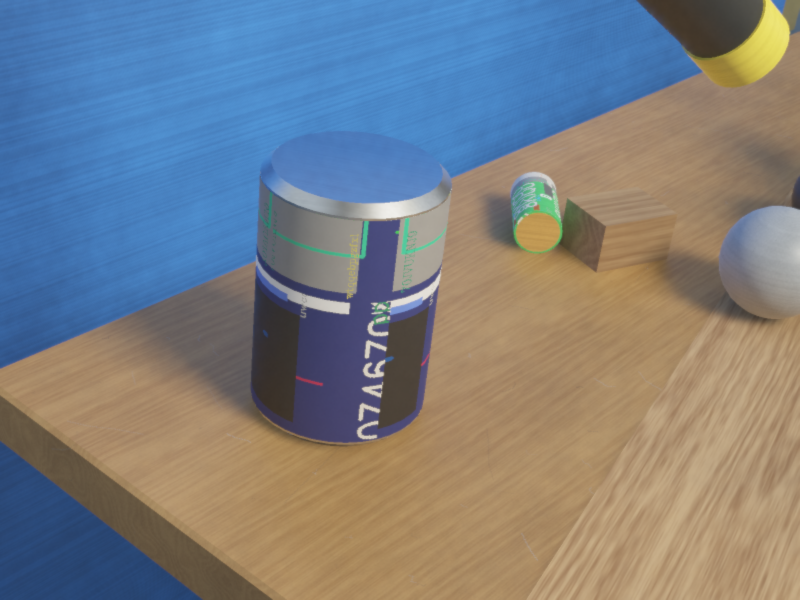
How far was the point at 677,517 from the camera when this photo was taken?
0.471 metres

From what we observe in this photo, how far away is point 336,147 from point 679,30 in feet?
0.501

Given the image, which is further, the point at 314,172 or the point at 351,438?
the point at 351,438

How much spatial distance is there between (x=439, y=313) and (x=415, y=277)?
13.3 cm

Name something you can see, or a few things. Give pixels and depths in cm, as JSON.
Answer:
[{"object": "block", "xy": [617, 229], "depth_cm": 63.1}, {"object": "can", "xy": [346, 285], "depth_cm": 44.6}]

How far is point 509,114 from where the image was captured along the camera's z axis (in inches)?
38.58

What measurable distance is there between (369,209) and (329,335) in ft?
0.179

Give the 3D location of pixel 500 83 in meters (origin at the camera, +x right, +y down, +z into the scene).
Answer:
(0.079, -0.171, 0.951)

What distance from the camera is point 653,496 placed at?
480 millimetres

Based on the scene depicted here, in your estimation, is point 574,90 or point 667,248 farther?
point 574,90

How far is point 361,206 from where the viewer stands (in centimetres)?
43.3

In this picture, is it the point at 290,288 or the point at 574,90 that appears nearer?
the point at 290,288

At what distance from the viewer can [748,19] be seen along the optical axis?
1.222 ft

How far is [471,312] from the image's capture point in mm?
591

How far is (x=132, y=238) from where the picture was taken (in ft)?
2.328

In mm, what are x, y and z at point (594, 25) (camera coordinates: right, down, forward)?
(166, -235, 1028)

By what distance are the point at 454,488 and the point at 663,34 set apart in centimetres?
77.2

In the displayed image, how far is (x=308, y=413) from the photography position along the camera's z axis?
1.567ft
